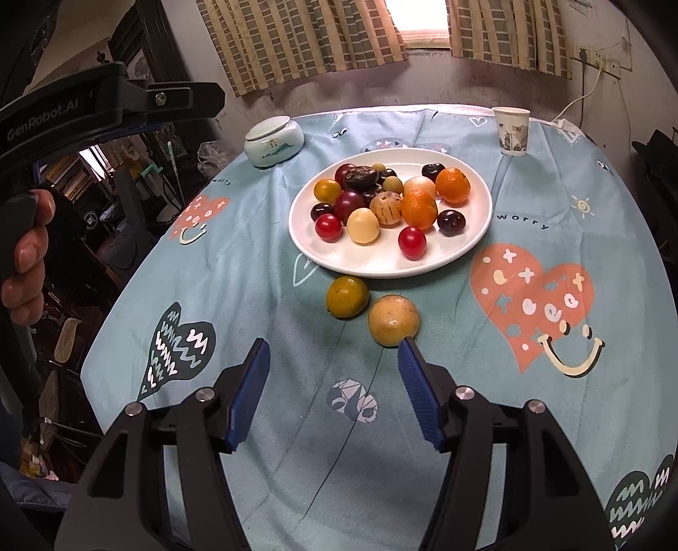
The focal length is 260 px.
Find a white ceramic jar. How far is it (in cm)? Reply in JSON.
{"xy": [276, 138], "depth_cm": 47.5}
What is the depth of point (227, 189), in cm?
51.1
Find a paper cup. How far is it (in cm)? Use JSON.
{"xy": [512, 119], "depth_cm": 29.4}
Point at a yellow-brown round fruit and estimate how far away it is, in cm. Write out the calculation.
Pixel: (394, 318)
Edge pixels: (369, 331), (416, 307)
Size in the image = sqrt((416 - 369)**2 + (331 - 307)**2) = 53 px
Real size ~ 4.5 cm
Depth = focal length * real size / size in the image = 260 * 4.5 / 53 = 22.1 cm
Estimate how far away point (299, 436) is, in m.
0.193
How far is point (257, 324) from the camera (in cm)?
27.8
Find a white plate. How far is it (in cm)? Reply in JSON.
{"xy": [380, 259], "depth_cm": 27.9}
